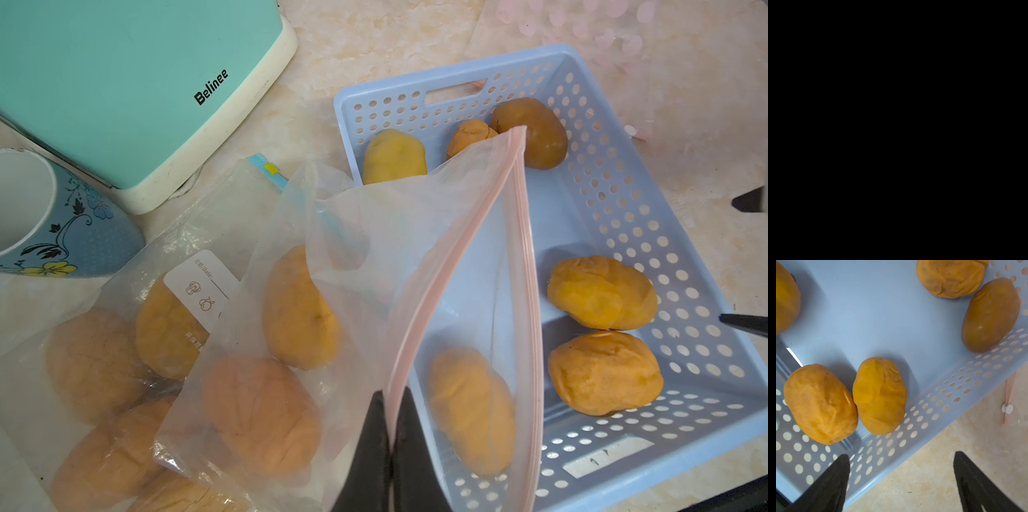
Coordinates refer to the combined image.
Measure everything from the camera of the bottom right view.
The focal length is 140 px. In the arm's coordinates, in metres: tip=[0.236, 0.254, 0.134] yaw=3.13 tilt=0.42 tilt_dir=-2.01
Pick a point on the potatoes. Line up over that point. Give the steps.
Potatoes: pixel (879, 394)
Spot straight below the gripper: (891, 423)
Error right in the image ~ -0.013 m
Error up in the image ~ 0.032 m
Image right, in the arm's axes = (cos(yaw), sin(yaw)) = (cos(3.13), sin(3.13)) = (-1.000, 0.012)
Image up, in the arm's axes = (-sin(yaw), cos(yaw)) = (-0.012, -1.000)
Move = error right * image right + error up * image up = -0.013 * (-1.000, 0.012) + 0.032 * (-0.012, -1.000) = (0.013, -0.032) m
Target = tip + move = (0.236, 0.254) + (0.013, -0.032) = (0.249, 0.222) m
Distance to move = sqrt(0.013**2 + (-0.032)**2) = 0.035 m
Lined up already (within 0.02 m)? 0.035 >= 0.02, so no
